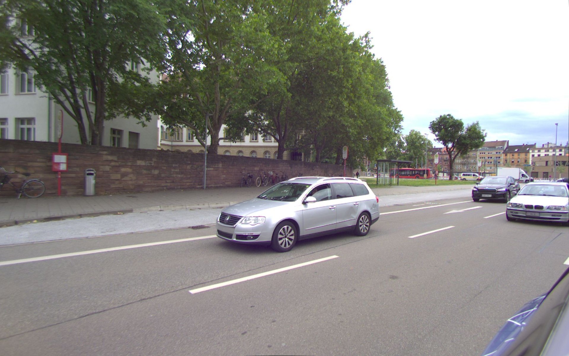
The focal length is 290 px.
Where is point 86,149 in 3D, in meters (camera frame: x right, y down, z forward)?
(-8.95, -1.09, 13.54)

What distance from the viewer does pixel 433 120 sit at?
4934 centimetres

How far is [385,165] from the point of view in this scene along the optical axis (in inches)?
1133

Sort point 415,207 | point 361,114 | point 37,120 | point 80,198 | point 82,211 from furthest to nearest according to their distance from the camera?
point 361,114 → point 37,120 → point 415,207 → point 80,198 → point 82,211

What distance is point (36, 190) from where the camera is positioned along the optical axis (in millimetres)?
12148

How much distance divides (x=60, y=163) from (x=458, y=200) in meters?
21.6

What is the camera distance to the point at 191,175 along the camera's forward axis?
1805 cm

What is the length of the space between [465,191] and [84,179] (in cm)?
3021

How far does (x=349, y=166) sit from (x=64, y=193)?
1680 inches

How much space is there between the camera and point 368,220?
7883 millimetres

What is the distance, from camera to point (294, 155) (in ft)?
207

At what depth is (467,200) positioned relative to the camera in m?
19.1

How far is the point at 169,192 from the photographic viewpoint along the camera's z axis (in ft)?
51.4

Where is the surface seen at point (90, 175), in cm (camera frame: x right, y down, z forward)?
(-834, 4, 1289)

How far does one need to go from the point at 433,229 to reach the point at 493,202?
1194cm

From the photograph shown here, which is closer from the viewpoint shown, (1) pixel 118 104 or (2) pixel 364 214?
(2) pixel 364 214

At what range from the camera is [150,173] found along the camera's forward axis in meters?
16.0

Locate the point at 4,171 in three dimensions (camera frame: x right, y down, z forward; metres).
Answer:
(-10.31, -0.13, 11.00)

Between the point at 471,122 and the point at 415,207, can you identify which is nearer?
the point at 415,207

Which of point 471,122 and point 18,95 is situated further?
point 471,122

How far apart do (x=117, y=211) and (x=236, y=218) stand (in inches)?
245

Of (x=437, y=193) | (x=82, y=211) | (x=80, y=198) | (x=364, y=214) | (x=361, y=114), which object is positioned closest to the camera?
(x=364, y=214)

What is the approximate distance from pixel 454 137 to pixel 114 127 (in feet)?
158
